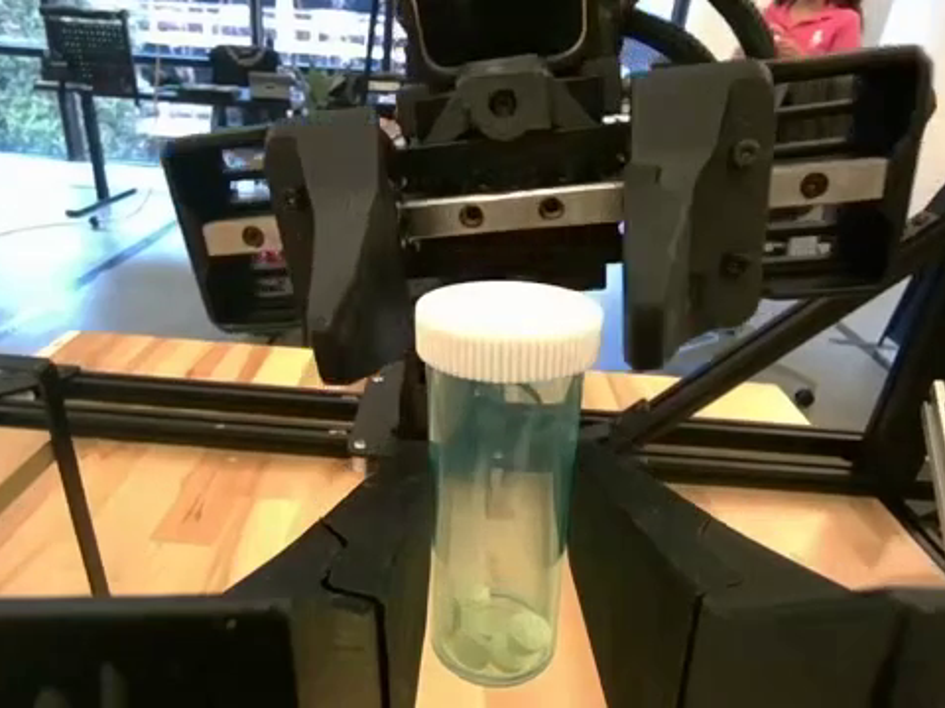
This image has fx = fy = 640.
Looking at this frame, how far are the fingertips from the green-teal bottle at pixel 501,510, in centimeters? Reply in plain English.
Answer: Straight-line range from the fingertips to the green-teal bottle at pixel 501,510: 1.8 centimeters.
